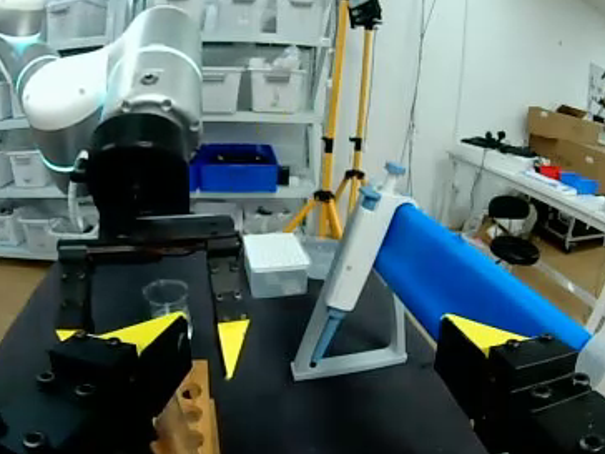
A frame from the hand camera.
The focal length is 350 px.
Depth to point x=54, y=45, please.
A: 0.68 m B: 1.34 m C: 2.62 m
B
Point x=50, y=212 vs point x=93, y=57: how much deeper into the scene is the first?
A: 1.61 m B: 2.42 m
A
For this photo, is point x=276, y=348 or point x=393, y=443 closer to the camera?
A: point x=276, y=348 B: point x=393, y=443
B
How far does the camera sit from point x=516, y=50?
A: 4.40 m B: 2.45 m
B
